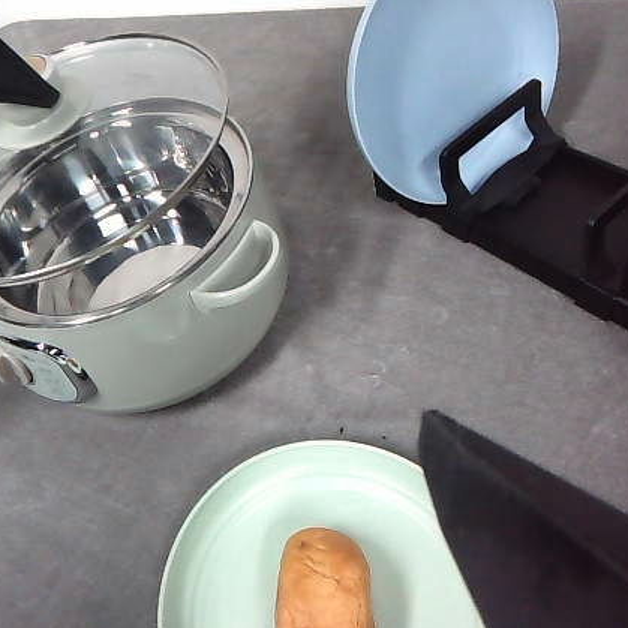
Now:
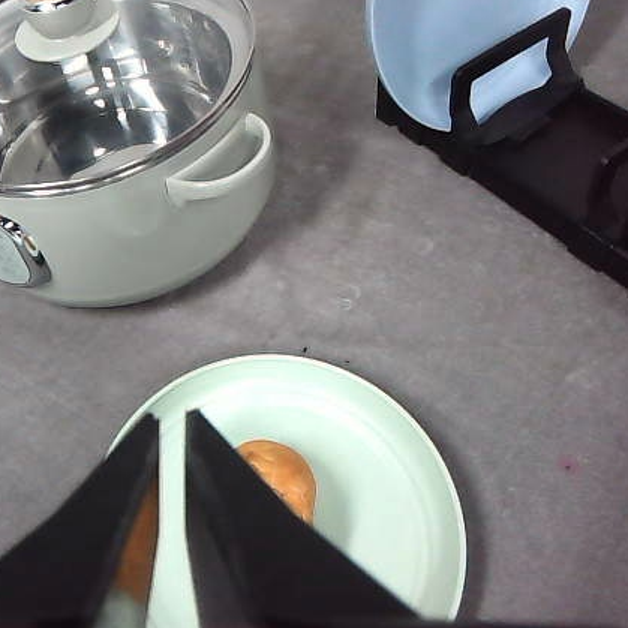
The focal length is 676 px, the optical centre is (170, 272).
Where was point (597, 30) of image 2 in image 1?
[571, 87]
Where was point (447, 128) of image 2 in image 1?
[442, 201]
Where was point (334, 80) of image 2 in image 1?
[332, 164]
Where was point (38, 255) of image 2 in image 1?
[81, 372]
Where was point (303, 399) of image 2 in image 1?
[346, 480]
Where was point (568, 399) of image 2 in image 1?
[598, 451]
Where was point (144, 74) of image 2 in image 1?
[156, 185]
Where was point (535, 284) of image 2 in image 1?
[550, 340]
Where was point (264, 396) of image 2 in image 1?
[309, 481]
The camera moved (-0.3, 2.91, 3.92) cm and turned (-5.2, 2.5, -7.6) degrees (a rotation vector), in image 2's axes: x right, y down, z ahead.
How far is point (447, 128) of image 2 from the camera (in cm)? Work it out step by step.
Match in image 1: (442, 201)
Lens distortion: small
With the camera's turn undone = (442, 201) rotated by (5.2, -2.5, 7.6) degrees = (422, 175)
Shift in y = 175 - 128 = 47 px
Pixels from centre = 175 - 272 = -97 px
Depth = (focal length * move down - pixels from centre * move ahead) / shift = (676 * 2.91 - (-97) * 3.92) / 47 = (1967.16 - (-380.24)) / 47 = 2347.4 / 47 = 49.9 cm
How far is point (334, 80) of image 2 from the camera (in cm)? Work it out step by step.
Match in image 1: (332, 164)
Lens distortion: small
With the camera's turn undone = (332, 164) rotated by (5.2, -2.5, 7.6) degrees = (321, 122)
Shift in y = 122 - 80 = 42 px
Pixels from centre = 122 - 272 = -150 px
Depth = (focal length * move down - pixels from centre * move ahead) / shift = (676 * 2.91 - (-150) * 3.92) / 42 = (1967.16 - (-588)) / 42 = 2555.16 / 42 = 60.8 cm
